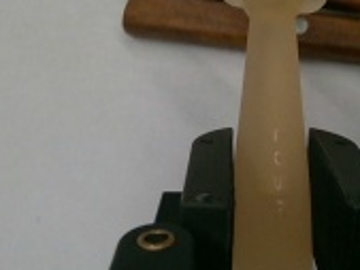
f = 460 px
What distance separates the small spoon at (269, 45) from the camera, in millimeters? about 87 millimeters
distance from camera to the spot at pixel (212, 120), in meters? about 0.152 meters
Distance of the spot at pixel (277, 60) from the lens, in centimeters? about 8.6 centimeters
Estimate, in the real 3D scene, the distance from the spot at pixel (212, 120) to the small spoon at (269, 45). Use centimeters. about 6.6 centimeters
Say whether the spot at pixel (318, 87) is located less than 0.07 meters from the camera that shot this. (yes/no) no
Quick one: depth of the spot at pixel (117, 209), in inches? about 5.8 inches
